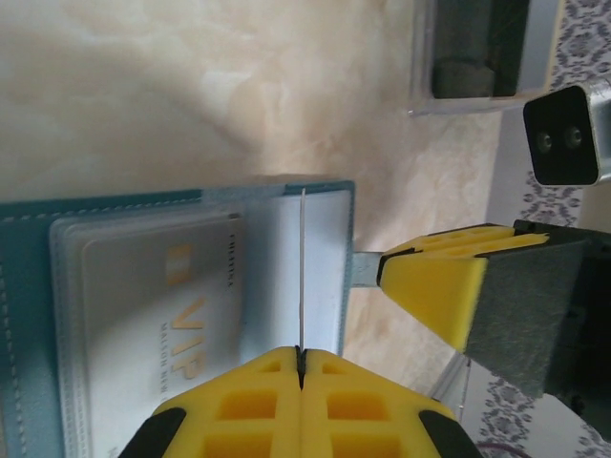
The distance between the lens and point x=602, y=335 is 13.5cm.
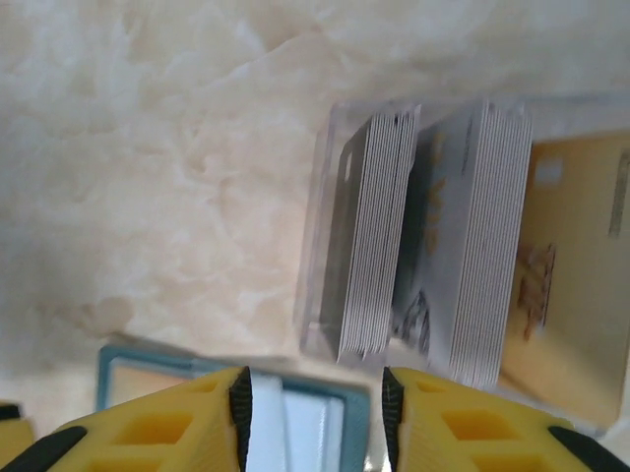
The distance between the lens and point x=619, y=353 is 10.8cm.
